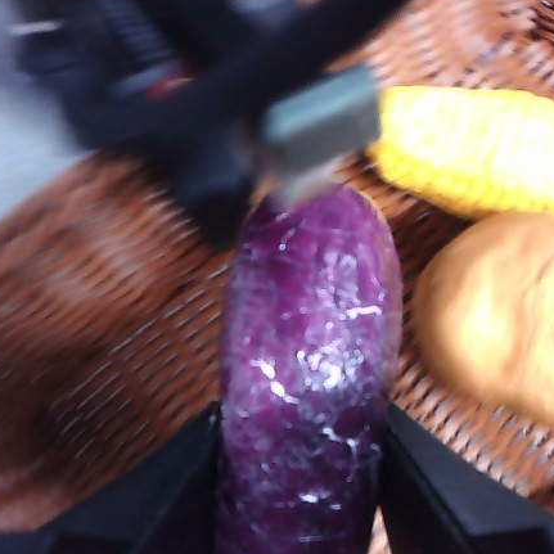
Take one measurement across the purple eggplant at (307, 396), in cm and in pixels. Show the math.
Actual size ≈ 2.9 cm
Edge pixels: (221, 392), (386, 401)
Size in pixels = √((386 − 221)² + (401 − 392)²) = 165 px
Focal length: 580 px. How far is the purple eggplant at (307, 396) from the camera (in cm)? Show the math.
Depth = focal length × actual size / size in pixels = 580 × 2.9 / 165 = 10.2 cm
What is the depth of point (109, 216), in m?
0.186
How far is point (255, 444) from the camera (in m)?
0.097
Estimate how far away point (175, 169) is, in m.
0.147
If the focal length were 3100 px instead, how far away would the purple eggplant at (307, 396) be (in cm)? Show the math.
Depth = focal length × actual size / size in pixels = 3100 × 2.9 / 165 = 54.5 cm
